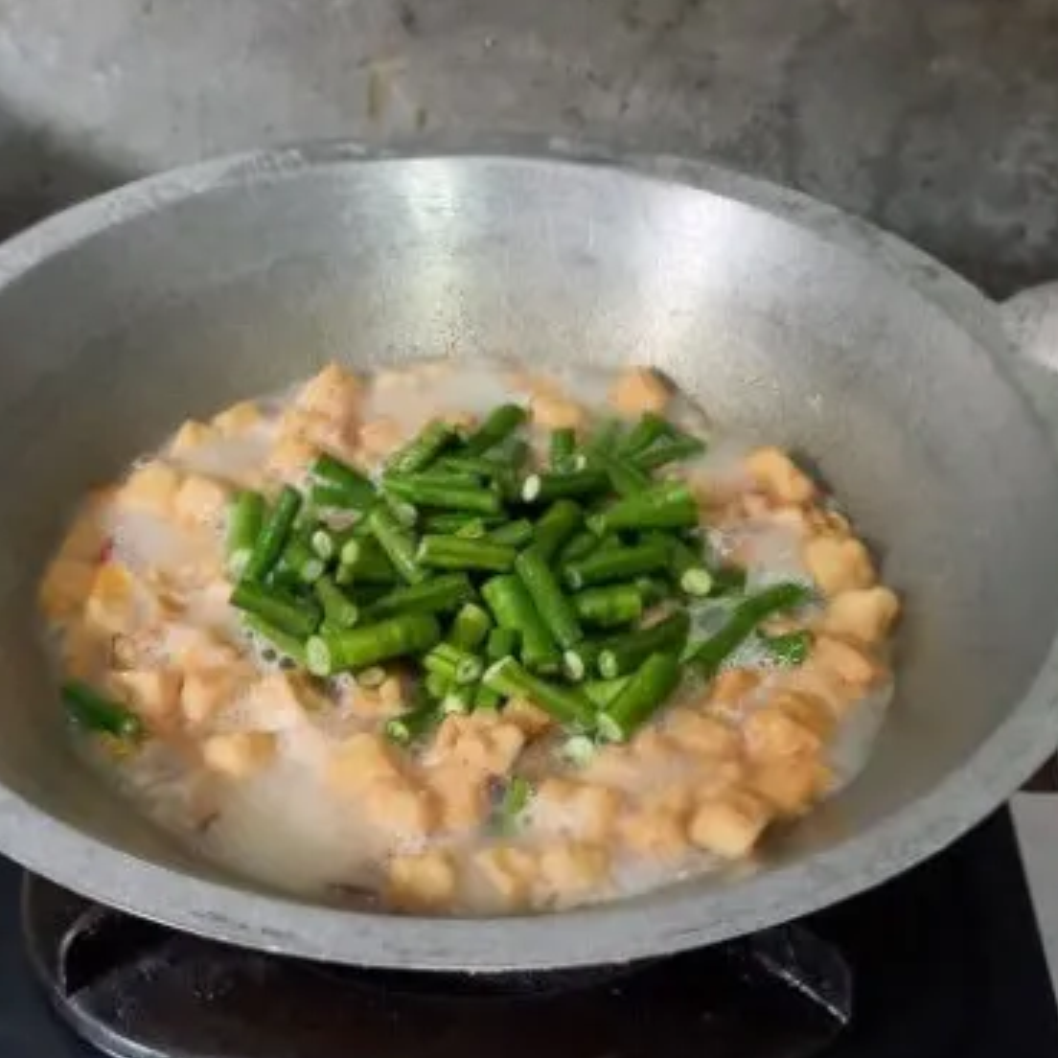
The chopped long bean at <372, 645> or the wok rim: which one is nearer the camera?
the wok rim
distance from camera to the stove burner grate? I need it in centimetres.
68.8 centimetres
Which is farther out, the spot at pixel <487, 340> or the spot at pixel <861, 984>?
the spot at pixel <487, 340>
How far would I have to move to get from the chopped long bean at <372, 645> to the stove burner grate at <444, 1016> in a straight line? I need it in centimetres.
10.2 centimetres
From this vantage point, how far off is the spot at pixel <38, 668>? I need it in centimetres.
75.5 centimetres
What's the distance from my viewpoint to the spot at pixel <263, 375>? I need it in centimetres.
84.0 centimetres
